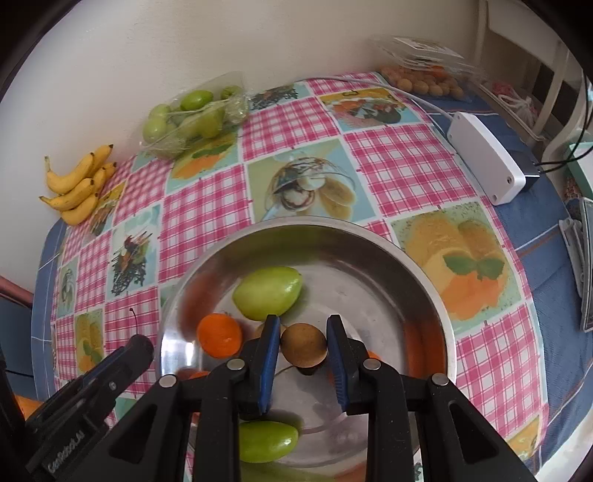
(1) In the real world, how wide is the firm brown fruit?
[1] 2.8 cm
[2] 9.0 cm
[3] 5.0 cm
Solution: [1]
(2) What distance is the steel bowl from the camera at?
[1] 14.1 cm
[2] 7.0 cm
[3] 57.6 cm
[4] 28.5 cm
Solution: [1]
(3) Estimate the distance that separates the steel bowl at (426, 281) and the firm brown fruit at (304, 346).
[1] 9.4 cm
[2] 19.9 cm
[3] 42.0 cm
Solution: [1]
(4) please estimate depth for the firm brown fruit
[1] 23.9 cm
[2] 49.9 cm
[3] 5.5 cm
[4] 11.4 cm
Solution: [4]
